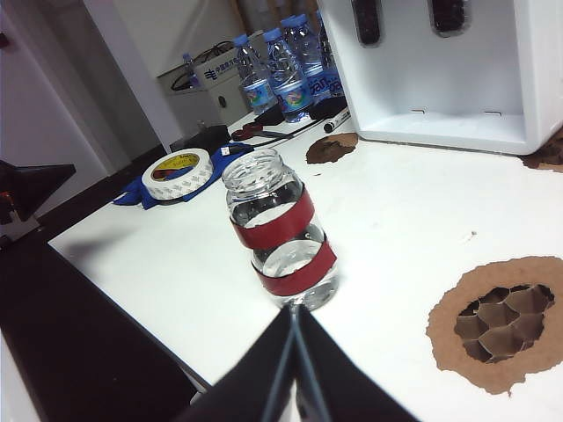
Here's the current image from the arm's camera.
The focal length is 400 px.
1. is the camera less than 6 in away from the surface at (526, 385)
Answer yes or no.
no
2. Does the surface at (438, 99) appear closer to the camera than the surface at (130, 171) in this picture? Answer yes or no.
yes
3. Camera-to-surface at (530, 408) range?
approx. 8.1 in
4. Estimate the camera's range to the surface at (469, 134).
approx. 17.1 in
